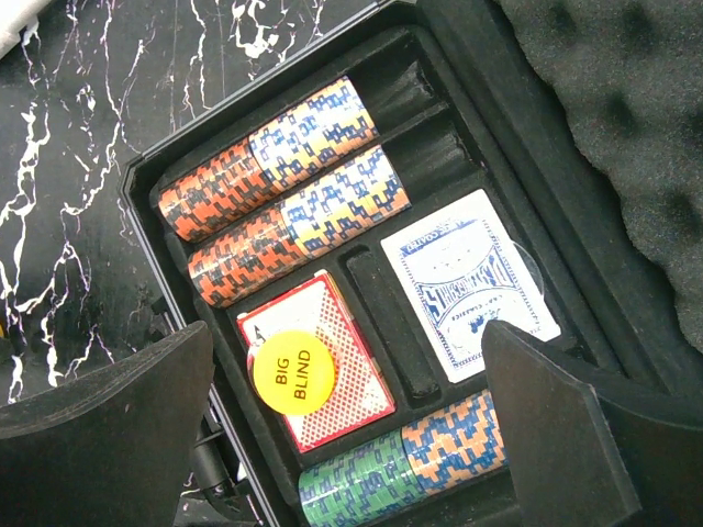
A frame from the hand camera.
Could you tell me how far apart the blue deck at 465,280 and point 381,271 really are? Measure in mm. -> 48
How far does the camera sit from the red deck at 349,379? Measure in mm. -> 277
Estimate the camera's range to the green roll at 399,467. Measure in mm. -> 253
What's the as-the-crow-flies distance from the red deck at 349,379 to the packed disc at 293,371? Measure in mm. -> 33
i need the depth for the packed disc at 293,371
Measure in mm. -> 272
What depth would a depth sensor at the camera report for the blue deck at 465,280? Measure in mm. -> 265
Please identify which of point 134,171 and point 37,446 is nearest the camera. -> point 37,446
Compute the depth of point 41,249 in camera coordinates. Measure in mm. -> 364
